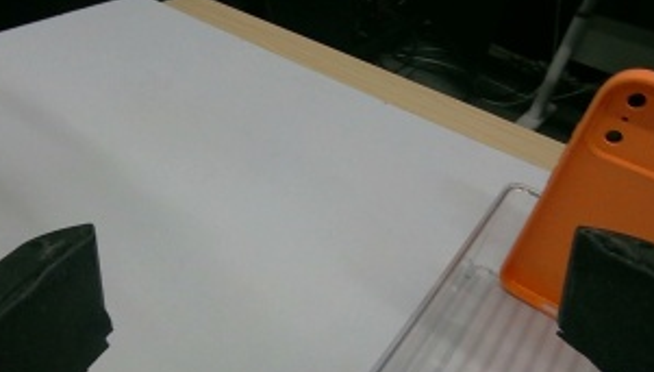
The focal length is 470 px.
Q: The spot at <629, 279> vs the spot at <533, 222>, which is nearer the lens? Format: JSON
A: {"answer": "spot at <629, 279>"}
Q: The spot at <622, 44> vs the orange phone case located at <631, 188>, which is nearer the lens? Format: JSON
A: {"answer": "orange phone case located at <631, 188>"}
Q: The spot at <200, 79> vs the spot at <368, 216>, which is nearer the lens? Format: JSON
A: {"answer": "spot at <368, 216>"}
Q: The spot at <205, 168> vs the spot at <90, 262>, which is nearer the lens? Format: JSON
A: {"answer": "spot at <90, 262>"}
